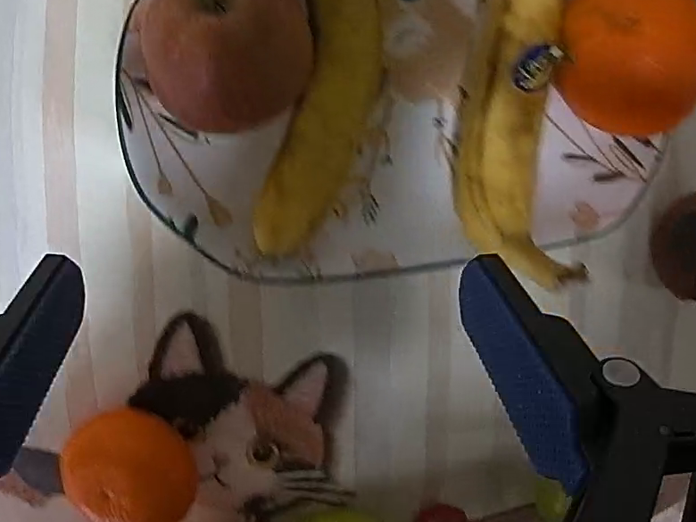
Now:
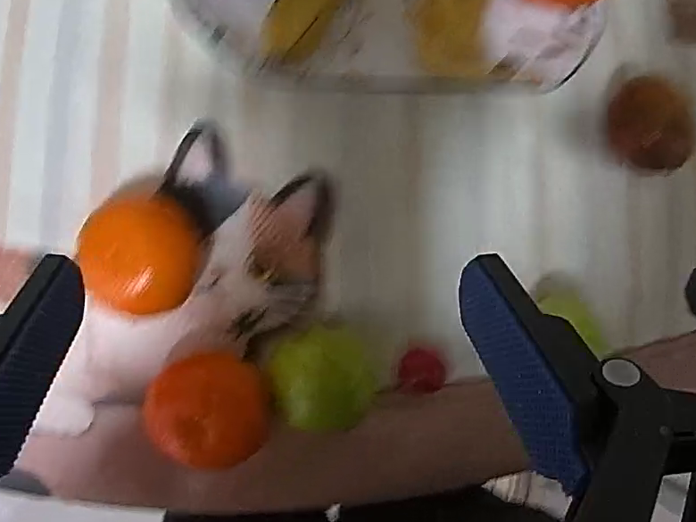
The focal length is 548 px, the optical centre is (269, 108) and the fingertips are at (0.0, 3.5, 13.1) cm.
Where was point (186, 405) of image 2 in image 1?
out of view
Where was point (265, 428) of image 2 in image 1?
out of view
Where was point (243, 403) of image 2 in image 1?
out of view
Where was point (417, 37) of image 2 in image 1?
[455, 194]
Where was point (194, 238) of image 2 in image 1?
[189, 436]
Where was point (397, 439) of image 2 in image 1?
out of view
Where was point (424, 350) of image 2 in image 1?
[443, 505]
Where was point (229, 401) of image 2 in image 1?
out of view
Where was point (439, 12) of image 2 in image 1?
[490, 171]
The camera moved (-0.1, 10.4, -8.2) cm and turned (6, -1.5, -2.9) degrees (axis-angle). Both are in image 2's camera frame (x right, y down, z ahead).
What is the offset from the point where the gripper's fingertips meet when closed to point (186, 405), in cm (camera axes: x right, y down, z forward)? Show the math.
In image 1: out of view, so can't triangulate
Depth by eye ≈ 23.2 cm
Right of the camera ≈ -3.9 cm
Down from the camera ≈ 14.1 cm
From the fingertips = (right, down, depth) - fingertips = (-3.9, 14.1, 23.2) - (0.0, 3.5, 13.1) = (-3.9, 10.6, 10.1) cm
Would closing now pinch that exact spot? no
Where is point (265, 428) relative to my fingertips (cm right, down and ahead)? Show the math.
In image 1: out of view, so can't triangulate
Depth by eye ≈ 24.1 cm
Right of the camera ≈ -0.2 cm
Down from the camera ≈ 16.0 cm
From the fingertips = (right, down, depth) - fingertips = (-0.2, 16.0, 24.1) - (0.0, 3.5, 13.1) = (-0.2, 12.5, 11.0) cm
Would closing now pinch that exact spot? no
